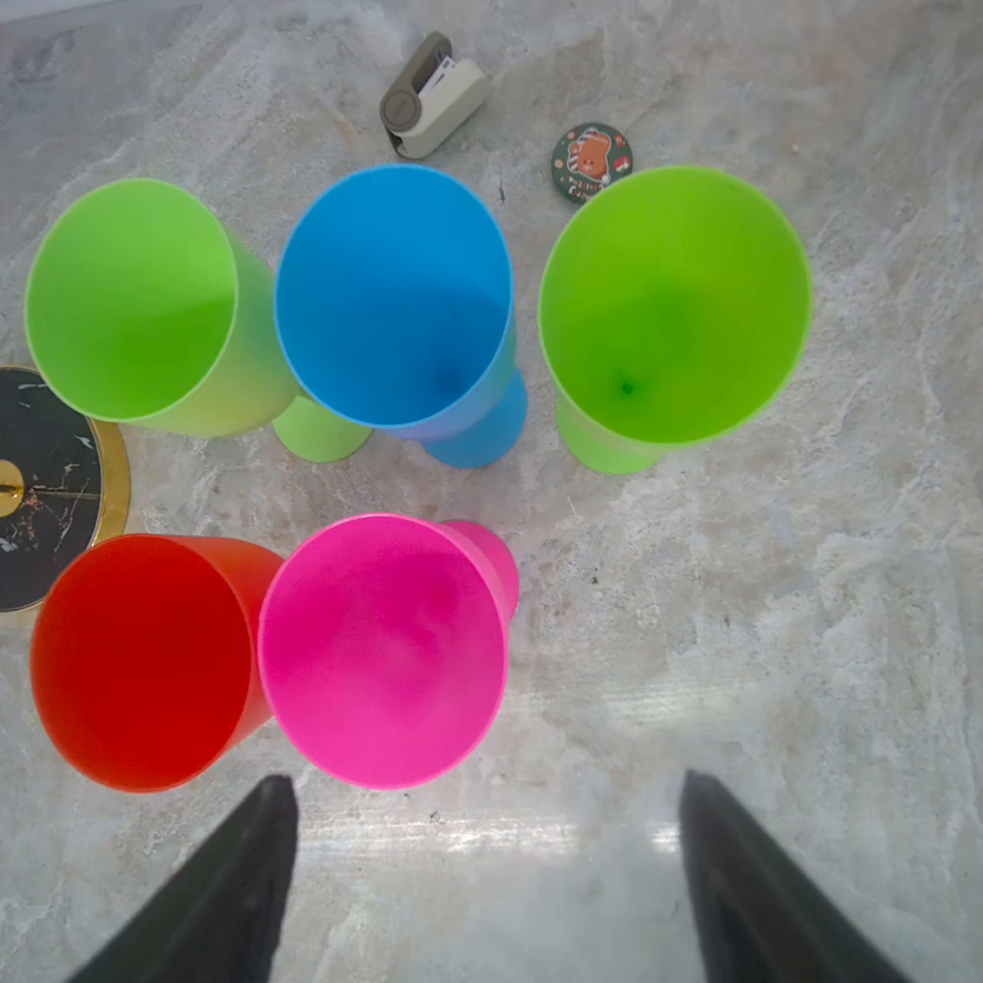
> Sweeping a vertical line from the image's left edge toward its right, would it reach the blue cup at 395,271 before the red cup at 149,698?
no
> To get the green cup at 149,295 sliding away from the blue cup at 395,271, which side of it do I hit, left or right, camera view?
right
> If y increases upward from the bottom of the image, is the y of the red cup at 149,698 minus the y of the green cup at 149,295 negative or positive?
negative
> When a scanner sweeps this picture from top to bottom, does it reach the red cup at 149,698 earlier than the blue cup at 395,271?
no
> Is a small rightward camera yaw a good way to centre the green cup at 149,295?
no
